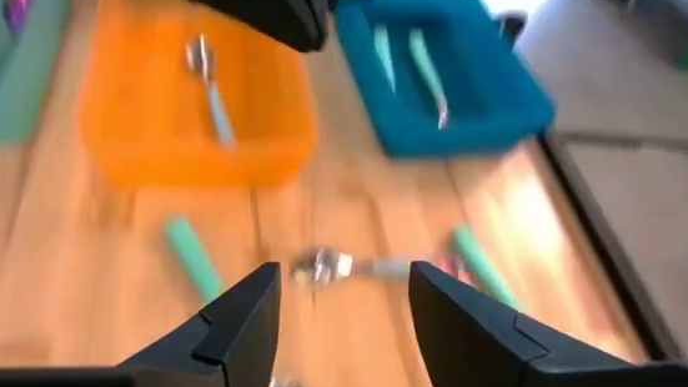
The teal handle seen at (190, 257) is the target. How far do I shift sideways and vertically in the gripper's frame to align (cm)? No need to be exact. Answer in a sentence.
It's 11 cm to the left and 9 cm down in the gripper's frame.

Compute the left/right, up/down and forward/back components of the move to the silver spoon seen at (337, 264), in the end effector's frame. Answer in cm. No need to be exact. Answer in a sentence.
Shift 1 cm to the right, 11 cm down and 22 cm forward.

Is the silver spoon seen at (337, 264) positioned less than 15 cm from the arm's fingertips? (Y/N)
N

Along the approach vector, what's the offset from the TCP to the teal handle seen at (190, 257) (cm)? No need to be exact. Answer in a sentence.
The approach depth from the fingertips to the teal handle seen at (190, 257) is about 19 cm.

